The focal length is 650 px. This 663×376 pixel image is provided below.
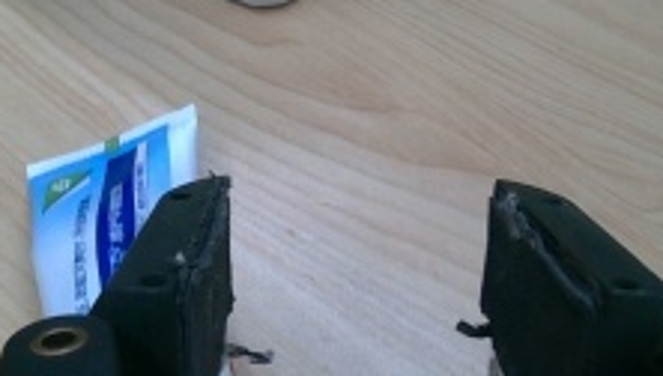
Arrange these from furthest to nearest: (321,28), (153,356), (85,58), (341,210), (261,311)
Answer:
(321,28) → (85,58) → (341,210) → (261,311) → (153,356)

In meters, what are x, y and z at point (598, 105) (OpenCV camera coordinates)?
(0.105, -0.032, 0.260)

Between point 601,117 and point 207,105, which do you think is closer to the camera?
point 207,105

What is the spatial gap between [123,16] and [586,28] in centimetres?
19.4

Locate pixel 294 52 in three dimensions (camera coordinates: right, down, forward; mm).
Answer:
(-15, -53, 254)

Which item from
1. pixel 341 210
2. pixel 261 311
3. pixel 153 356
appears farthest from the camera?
pixel 341 210

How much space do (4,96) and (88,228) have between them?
8.2 centimetres

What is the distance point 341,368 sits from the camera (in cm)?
18.5

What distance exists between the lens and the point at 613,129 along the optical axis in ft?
0.830

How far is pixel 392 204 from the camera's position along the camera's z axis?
22.0 centimetres

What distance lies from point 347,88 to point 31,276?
0.129 meters

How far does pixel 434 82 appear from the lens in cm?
25.5

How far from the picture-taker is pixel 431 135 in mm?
239

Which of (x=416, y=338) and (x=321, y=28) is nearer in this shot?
(x=416, y=338)

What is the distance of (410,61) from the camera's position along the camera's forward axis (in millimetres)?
259

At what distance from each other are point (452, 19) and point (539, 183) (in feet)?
0.280

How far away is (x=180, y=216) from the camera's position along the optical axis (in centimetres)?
9.1

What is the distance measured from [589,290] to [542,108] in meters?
0.191

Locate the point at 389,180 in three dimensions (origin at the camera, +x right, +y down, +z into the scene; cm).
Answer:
(2.0, -0.2, 22.5)

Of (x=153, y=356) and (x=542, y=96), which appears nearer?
(x=153, y=356)

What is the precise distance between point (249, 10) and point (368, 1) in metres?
0.051

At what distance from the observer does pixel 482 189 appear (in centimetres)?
22.9

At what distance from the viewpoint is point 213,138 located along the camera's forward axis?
225 millimetres
